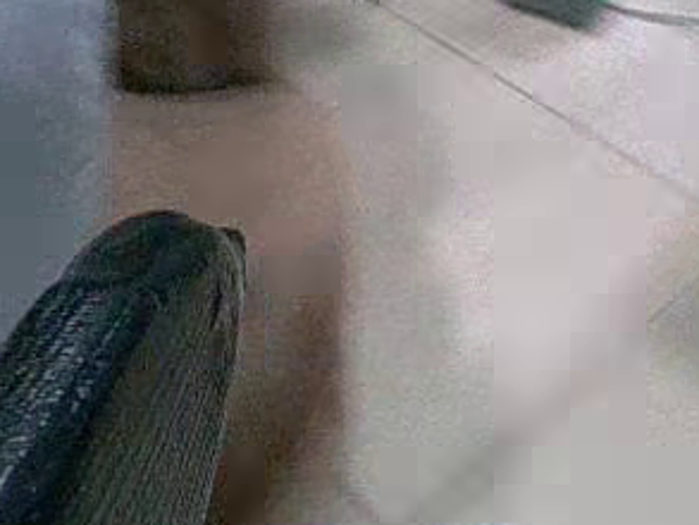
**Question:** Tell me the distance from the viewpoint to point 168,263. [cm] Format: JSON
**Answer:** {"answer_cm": 8.3}

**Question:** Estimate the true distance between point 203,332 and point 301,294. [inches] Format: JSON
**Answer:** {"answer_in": 22.4}

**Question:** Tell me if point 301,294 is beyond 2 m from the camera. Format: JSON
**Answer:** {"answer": false}

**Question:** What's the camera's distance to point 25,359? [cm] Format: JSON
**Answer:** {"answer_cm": 7.1}

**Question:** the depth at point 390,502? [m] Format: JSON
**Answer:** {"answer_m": 0.911}

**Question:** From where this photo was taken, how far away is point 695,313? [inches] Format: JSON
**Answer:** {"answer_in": 38.7}

